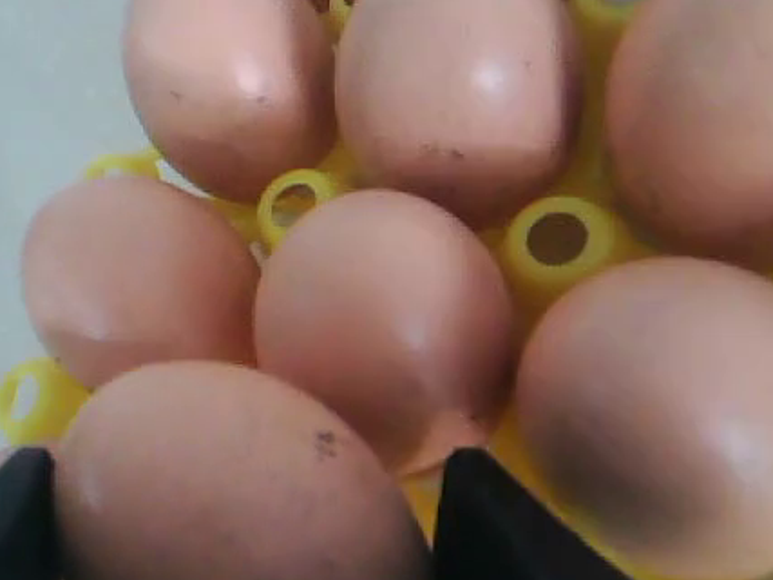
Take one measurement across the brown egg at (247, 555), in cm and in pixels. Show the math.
Actual span ≈ 4.3 cm
Opposite edges: (65, 566), (427, 546)
Apparent span = √((427 - 65)² + (566 - 546)²) = 363 px
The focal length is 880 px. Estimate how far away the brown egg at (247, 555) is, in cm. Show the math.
Depth = focal length · actual span / apparent span = 880 · 4.3 / 363 = 10.4 cm
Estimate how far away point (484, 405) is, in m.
0.136
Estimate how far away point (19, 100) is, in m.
0.285
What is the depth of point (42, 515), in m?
0.104
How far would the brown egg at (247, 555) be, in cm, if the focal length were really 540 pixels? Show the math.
Depth = focal length · actual span / apparent span = 540 · 4.3 / 363 = 6.4 cm
